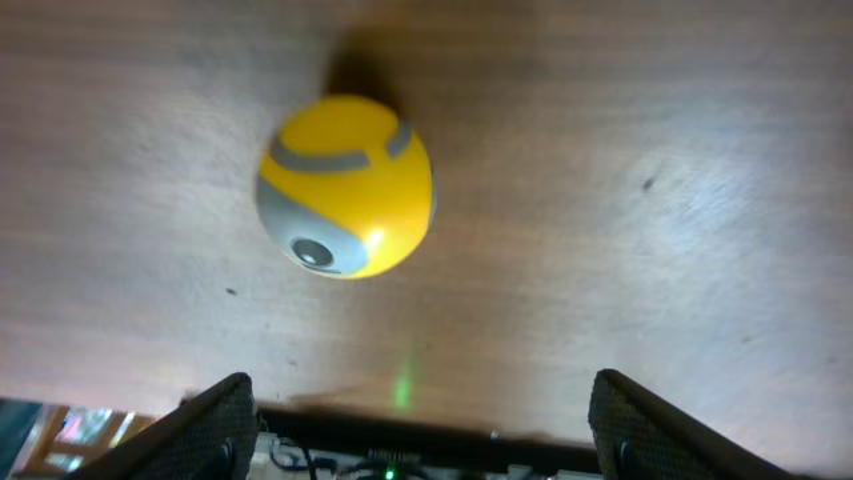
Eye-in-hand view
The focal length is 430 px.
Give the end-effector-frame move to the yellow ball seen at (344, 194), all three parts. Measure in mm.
22 to the left, then 32 up, then 39 forward
